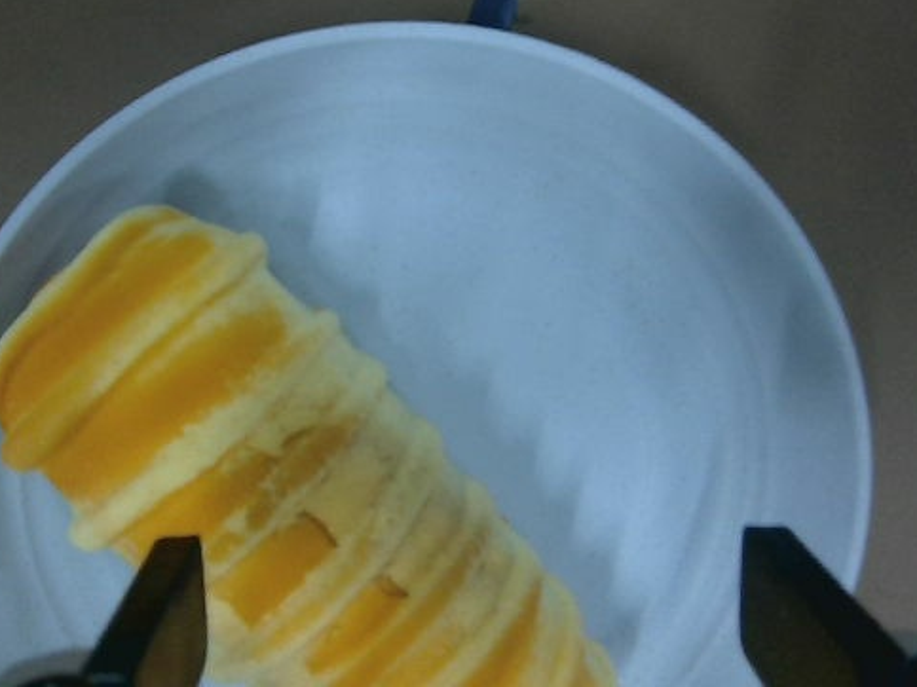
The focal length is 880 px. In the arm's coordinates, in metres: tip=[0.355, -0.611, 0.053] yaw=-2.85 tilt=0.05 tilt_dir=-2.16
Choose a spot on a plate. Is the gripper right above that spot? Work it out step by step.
Plate: at (576, 279)
Where the gripper would land: (460, 524)
Offset right in the picture ~ 0.030 m
Offset up in the picture ~ 0.045 m
Picture right, in the arm's axes = (cos(yaw), sin(yaw)) = (cos(-2.85), sin(-2.85)) = (-0.958, -0.287)
Picture up, in the arm's axes = (-sin(yaw), cos(yaw)) = (0.287, -0.958)
Move = offset right * picture right + offset up * picture up = 0.030 * (-0.958, -0.287) + 0.045 * (0.287, -0.958) = (-0.016, -0.052) m
Target = tip + move = (0.355, -0.611) + (-0.016, -0.052) = (0.339, -0.663) m
Distance to move = sqrt((-0.016)**2 + (-0.052)**2) = 0.054 m
Lined up (within 0.02 m)? 0.054 >= 0.02, so no
